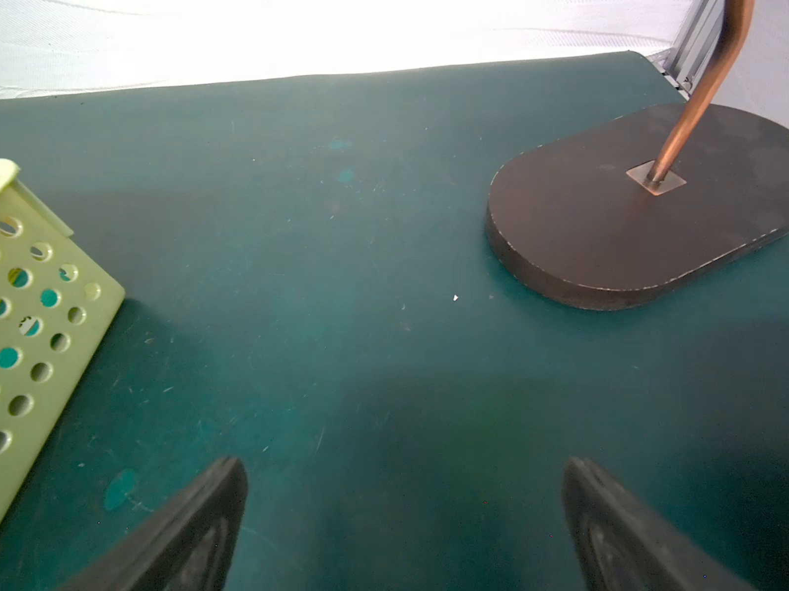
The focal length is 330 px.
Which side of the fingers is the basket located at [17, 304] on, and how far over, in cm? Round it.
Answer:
About 17 centimetres to the left, I think.
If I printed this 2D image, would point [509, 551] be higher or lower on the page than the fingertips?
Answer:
Point [509, 551] is lower in the 2D image.
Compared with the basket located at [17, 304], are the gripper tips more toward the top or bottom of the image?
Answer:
The gripper tips are closer to the bottom edge than the basket located at [17, 304].
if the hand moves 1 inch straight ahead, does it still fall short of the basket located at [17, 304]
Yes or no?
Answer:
yes
